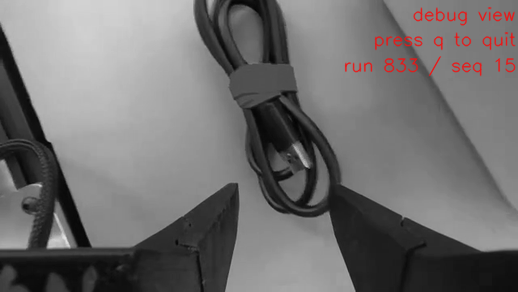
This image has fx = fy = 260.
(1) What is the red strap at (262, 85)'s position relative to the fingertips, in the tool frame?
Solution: left by 1.0 cm, up by 4.2 cm, forward by 2.3 cm
